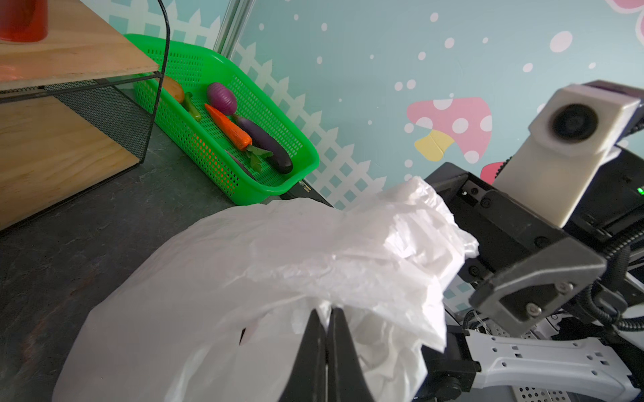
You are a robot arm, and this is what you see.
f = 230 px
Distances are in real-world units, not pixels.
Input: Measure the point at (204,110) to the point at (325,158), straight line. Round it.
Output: They're about 32cm apart.
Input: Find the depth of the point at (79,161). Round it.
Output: Around 30cm.
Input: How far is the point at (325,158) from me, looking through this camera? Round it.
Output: Around 65cm.
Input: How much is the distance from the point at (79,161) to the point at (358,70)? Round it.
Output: roughly 53cm
